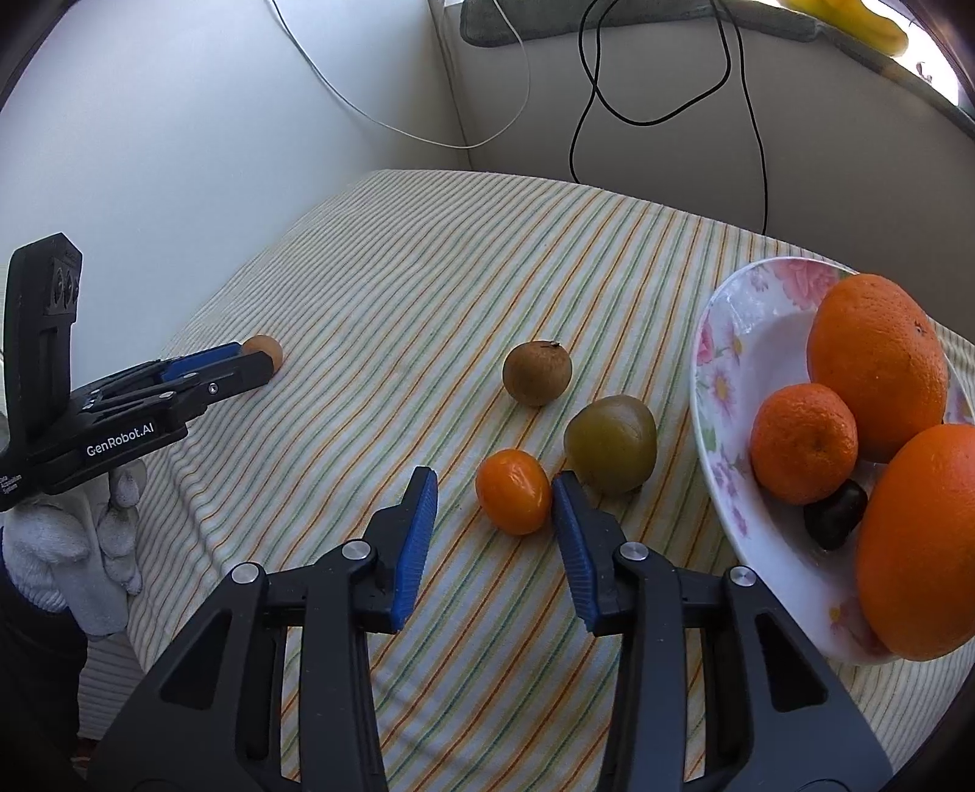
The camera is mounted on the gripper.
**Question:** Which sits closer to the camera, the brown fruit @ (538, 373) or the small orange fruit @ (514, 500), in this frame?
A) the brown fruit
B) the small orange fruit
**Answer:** B

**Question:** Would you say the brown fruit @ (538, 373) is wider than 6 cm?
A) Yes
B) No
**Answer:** B

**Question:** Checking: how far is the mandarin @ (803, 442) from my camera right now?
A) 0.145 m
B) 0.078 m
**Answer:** B

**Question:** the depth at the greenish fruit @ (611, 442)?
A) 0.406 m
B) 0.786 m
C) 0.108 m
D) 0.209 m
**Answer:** C

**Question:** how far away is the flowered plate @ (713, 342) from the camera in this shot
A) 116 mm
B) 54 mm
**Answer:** A

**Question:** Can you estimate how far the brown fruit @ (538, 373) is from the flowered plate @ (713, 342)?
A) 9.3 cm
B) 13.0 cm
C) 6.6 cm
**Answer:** C

